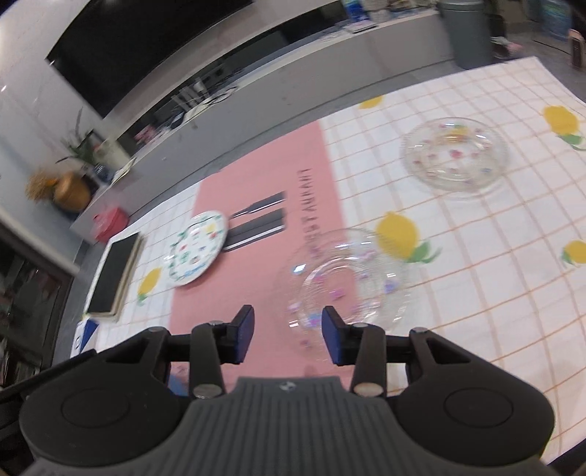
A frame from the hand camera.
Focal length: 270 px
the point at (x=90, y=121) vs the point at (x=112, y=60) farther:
the point at (x=90, y=121)
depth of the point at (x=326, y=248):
0.33 m
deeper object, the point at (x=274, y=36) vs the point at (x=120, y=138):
the point at (x=120, y=138)
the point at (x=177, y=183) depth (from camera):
1.71 m
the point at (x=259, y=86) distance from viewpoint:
1.27 m
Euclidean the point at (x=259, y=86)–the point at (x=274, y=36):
0.39 m
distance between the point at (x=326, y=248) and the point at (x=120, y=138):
2.02 m
